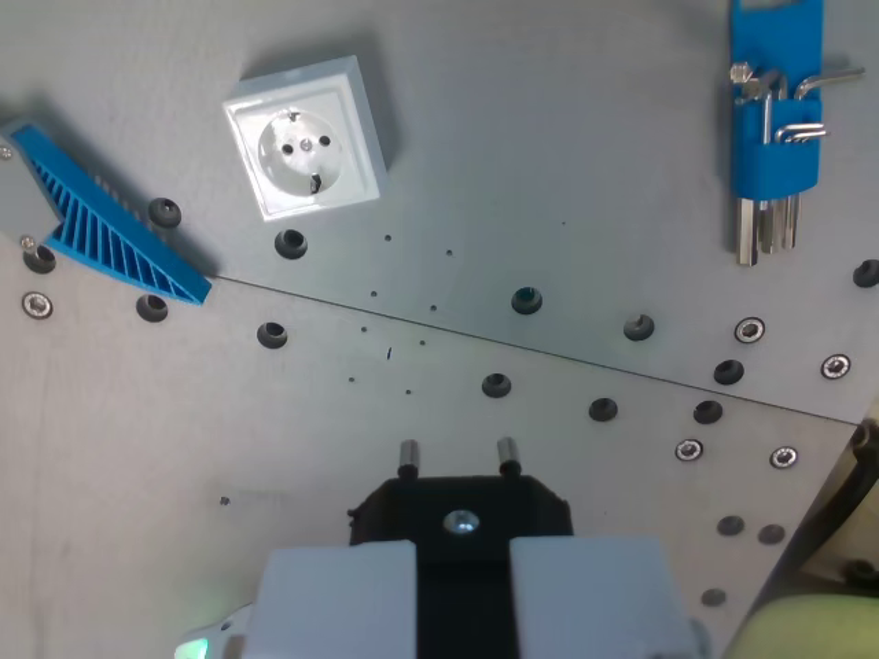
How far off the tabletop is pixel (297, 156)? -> Around 33 mm.
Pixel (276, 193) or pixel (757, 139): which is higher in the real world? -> Pixel (276, 193).
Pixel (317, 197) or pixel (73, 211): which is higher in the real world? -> Pixel (317, 197).
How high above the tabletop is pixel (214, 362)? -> Around 0 mm.
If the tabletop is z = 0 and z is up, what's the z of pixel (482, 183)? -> Around 0 mm.
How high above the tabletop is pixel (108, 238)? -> Around 25 mm.
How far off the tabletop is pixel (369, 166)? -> Around 49 mm.
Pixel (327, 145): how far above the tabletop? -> Around 33 mm.
